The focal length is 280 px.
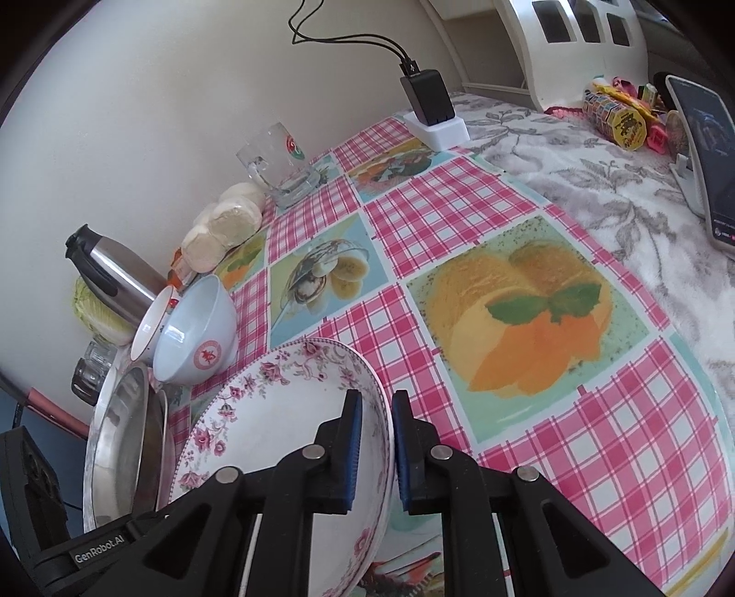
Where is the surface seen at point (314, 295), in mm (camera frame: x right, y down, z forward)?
(-49, -24, 236)

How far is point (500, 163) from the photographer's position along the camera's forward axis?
0.219 metres

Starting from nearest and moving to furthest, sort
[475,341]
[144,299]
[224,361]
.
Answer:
[475,341]
[224,361]
[144,299]

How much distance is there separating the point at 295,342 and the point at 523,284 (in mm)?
145

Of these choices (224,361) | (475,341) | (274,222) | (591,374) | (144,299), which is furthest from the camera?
(144,299)

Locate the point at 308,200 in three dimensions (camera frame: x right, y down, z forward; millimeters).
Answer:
(-90, -171, 359)

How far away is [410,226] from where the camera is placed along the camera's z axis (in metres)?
0.225

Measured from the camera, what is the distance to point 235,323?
9.11 inches

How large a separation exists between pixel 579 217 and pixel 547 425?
5.80 inches

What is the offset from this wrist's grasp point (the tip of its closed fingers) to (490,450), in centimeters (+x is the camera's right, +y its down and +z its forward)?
(5.4, 2.3, -1.4)

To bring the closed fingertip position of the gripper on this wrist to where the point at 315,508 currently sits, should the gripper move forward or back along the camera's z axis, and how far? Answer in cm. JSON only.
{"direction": "back", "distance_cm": 6.4}

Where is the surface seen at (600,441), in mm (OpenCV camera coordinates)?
(104, 54, 89)

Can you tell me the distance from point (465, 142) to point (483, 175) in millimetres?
91

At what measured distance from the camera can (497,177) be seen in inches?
8.29

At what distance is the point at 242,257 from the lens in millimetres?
351

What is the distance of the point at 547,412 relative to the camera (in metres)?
0.110

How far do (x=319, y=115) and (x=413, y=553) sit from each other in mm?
646

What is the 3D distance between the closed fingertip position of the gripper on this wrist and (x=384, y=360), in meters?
0.044

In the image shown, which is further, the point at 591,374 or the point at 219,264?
the point at 219,264

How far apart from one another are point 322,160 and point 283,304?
1.072 ft

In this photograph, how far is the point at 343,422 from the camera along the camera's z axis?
0.097 meters

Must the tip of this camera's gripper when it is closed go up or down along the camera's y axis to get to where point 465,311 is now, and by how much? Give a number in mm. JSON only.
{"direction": "up", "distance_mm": 44}

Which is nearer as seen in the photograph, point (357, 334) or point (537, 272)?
point (537, 272)

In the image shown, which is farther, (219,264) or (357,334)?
(219,264)

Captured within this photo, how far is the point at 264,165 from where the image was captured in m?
0.307

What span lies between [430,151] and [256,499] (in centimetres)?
35.7

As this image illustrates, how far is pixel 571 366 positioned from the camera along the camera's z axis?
0.376ft
